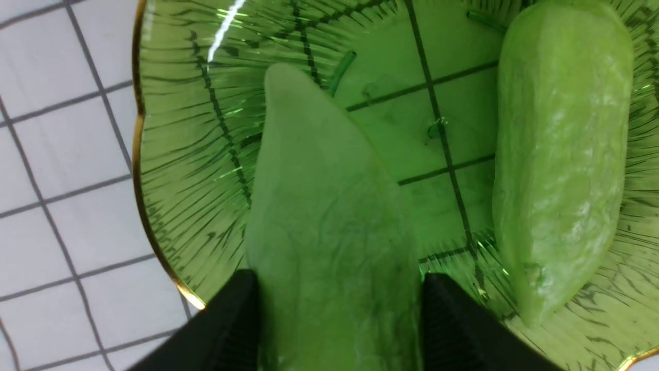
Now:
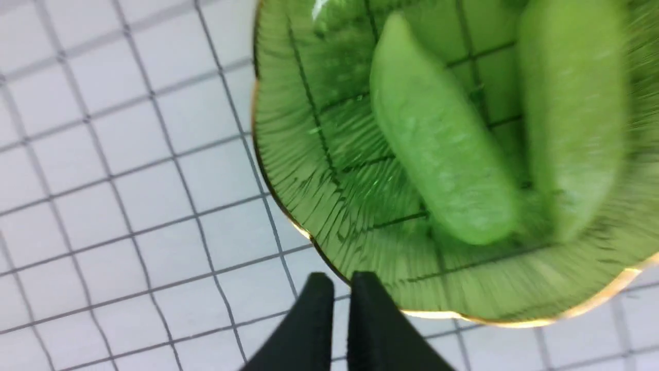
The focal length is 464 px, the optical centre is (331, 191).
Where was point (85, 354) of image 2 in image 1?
out of view
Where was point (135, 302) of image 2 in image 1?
out of view
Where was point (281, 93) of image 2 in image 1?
[179, 129]
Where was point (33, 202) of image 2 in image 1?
out of view
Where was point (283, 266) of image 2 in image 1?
hidden
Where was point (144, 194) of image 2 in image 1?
[4, 251]
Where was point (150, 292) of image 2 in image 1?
out of view
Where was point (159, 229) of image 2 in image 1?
[28, 296]
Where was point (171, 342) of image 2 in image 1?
out of view
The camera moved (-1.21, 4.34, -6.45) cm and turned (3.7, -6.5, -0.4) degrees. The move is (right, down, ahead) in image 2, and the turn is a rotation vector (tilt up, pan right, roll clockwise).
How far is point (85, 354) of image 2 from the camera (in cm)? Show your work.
In image 1: out of view, so can't triangulate
Depth by eye ≈ 34.0 cm
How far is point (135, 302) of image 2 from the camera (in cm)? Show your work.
In image 1: out of view, so can't triangulate
Depth by eye ≈ 32.9 cm
